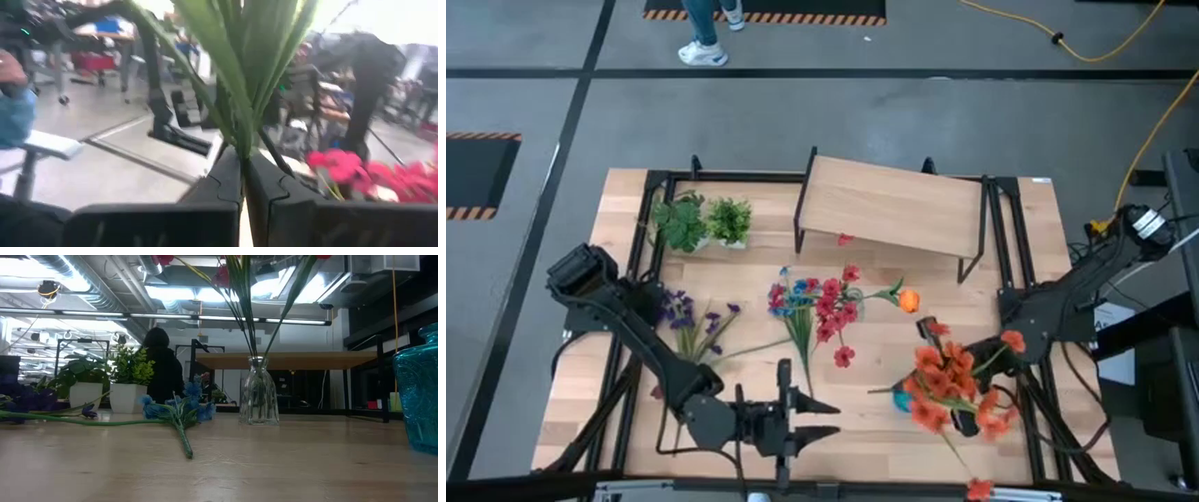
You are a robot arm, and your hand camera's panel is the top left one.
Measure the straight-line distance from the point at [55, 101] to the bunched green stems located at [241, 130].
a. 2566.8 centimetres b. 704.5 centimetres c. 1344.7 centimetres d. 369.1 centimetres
d.
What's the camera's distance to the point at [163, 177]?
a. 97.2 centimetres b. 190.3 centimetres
b.
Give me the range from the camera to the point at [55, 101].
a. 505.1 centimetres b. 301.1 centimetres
b.
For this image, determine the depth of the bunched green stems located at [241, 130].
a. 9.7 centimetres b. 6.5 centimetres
a.
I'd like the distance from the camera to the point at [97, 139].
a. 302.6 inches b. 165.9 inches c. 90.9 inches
c.
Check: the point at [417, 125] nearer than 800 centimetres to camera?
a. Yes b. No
a.
